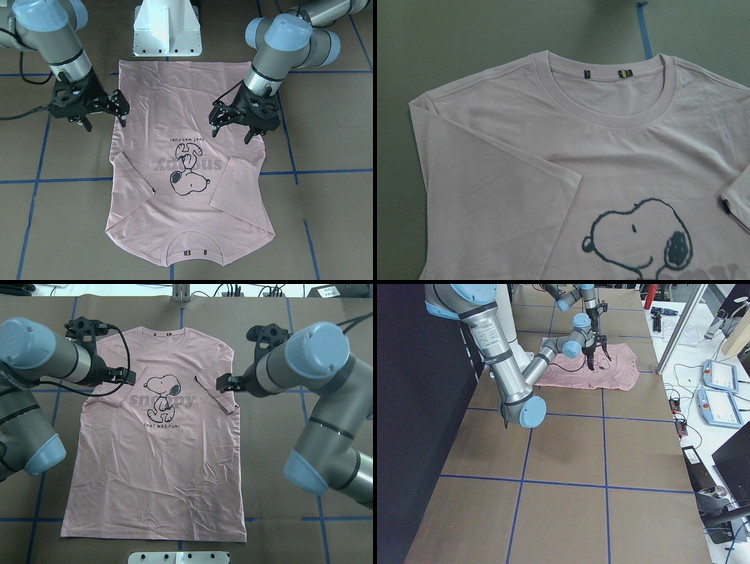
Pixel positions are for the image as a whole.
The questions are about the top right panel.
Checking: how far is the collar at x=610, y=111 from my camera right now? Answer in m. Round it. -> Looking through the camera, the collar at x=610, y=111 is about 0.34m away.
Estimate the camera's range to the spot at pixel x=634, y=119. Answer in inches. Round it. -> In this image, the depth of the spot at pixel x=634, y=119 is roughly 13in.
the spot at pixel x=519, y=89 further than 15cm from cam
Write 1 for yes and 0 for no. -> 1
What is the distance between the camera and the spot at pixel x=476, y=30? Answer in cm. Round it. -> The distance between the lens and the spot at pixel x=476, y=30 is 35cm.
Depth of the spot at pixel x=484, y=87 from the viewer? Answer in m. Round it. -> The camera is separated from the spot at pixel x=484, y=87 by 0.32m.
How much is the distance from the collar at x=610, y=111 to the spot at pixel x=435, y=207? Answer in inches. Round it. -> The actual distance between the collar at x=610, y=111 and the spot at pixel x=435, y=207 is close to 9in.
